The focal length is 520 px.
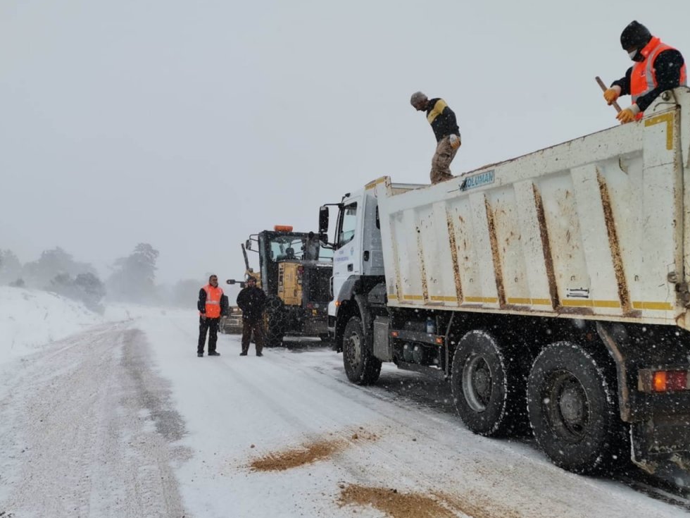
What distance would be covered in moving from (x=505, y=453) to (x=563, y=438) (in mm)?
626

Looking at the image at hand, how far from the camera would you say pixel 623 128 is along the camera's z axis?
145 inches

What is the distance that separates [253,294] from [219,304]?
798 millimetres

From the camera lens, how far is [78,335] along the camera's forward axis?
56.4 ft

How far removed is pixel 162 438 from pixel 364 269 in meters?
4.00

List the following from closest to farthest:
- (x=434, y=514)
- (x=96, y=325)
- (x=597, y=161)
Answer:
(x=434, y=514)
(x=597, y=161)
(x=96, y=325)

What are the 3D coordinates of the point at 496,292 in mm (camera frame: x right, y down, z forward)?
(1509, 335, 5160)

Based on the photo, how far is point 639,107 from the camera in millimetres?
4310

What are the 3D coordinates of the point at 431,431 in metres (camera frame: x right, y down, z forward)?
(0.90, 1.80, 5.34)

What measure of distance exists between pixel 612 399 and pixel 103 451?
4.29 meters

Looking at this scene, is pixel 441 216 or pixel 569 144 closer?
pixel 569 144

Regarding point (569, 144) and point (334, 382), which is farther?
point (334, 382)

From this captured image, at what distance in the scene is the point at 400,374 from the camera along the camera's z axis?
946 centimetres

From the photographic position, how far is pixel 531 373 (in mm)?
4495

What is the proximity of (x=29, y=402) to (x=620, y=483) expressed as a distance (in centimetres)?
677

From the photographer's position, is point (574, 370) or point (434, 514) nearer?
point (434, 514)

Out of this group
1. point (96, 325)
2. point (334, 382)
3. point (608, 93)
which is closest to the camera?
point (608, 93)

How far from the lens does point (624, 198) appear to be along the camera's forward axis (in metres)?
3.72

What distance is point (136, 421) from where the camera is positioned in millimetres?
5743

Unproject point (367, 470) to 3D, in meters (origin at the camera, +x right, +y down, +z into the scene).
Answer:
(0.18, 1.70, 4.12)

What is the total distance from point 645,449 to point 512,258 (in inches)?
78.0

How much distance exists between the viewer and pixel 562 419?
14.0ft

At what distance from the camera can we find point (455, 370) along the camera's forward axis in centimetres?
570
